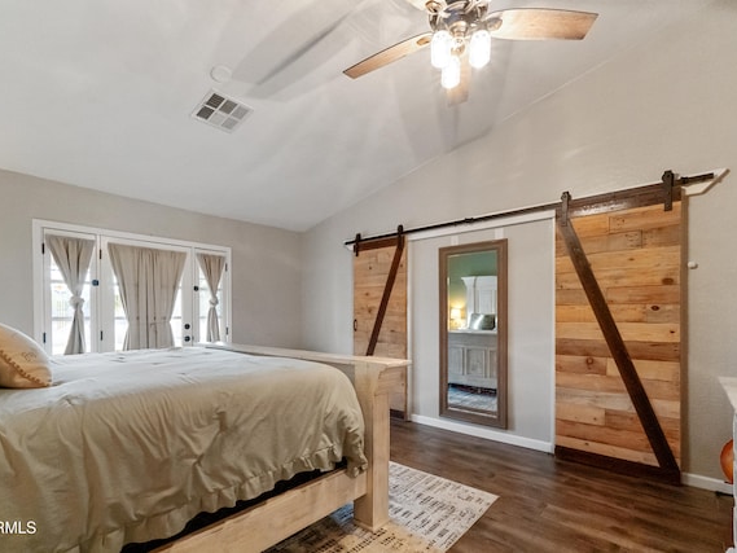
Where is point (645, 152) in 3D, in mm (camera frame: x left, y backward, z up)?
(-2244, -3014, 1007)

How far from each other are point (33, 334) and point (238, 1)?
3.18 metres

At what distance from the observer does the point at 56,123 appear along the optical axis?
2.65m

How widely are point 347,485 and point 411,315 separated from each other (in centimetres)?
247

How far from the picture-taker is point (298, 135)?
11.1 ft

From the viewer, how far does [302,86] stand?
2.82m

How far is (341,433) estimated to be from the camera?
6.30 feet

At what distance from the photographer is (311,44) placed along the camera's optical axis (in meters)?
2.46

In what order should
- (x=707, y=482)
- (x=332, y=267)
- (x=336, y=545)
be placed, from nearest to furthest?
(x=336, y=545)
(x=707, y=482)
(x=332, y=267)

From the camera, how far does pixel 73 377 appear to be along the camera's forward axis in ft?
5.25

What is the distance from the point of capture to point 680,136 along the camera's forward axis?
9.44 ft

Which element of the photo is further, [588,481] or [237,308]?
[237,308]

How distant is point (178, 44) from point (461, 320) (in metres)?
3.41

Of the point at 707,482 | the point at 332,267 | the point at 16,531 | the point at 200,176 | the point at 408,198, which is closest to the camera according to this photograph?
the point at 16,531

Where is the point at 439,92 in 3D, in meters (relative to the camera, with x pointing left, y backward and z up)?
(-0.61, -3.17, 1.59)

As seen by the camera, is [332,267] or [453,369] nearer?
[453,369]

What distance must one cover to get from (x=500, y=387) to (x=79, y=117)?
4.23 meters

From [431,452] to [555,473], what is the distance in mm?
969

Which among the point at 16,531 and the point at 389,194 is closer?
the point at 16,531

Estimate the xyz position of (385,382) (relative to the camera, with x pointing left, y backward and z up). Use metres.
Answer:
(-0.09, -2.06, -0.60)

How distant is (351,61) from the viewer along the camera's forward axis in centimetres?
269

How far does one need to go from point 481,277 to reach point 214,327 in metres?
3.22

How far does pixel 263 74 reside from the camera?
2622mm
